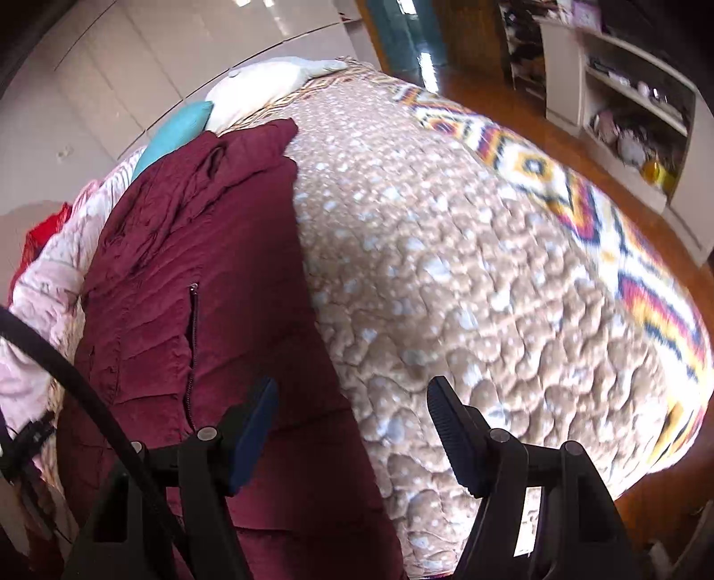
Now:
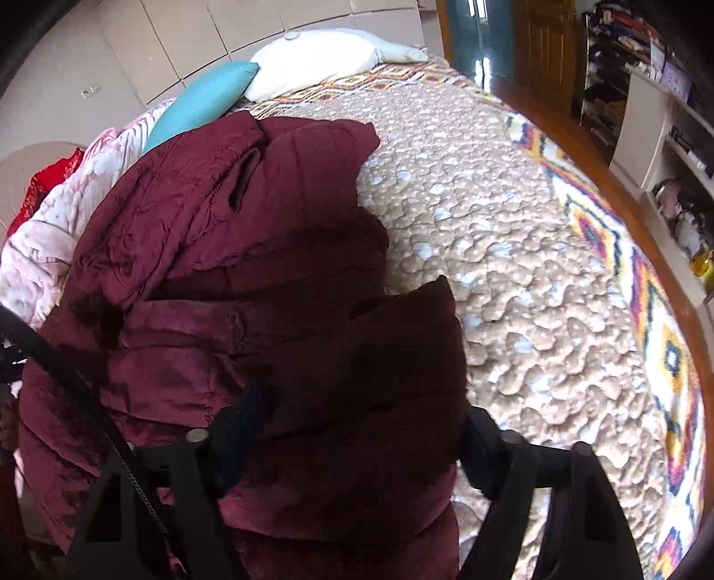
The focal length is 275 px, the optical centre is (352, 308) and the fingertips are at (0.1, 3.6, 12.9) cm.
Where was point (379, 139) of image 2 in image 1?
[299, 132]
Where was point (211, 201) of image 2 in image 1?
[195, 177]
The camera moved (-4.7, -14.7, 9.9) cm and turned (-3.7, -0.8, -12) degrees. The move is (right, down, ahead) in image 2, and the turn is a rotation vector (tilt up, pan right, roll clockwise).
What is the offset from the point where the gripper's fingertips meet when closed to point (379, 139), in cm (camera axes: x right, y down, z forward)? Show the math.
In image 1: (299, 132)
Lens distortion: too large to triangulate
Estimated depth ≈ 25.5 cm
Right of the camera ≈ 3.0 cm
Down from the camera ≈ -18.1 cm
From the fingertips = (right, down, depth) − fingertips = (3.0, -18.1, 25.5) − (0.1, 3.6, 12.9) = (2.9, -21.7, 12.6) cm
Between the fingers? no
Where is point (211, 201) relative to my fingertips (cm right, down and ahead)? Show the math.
In image 1: (195, 177)
Lens distortion: too large to triangulate
Estimated depth ≈ 18.2 cm
Right of the camera ≈ -10.9 cm
Down from the camera ≈ -8.3 cm
From the fingertips = (right, down, depth) − fingertips = (-10.9, -8.3, 18.2) − (0.1, 3.6, 12.9) = (-11.0, -11.9, 5.3) cm
Between the fingers? no
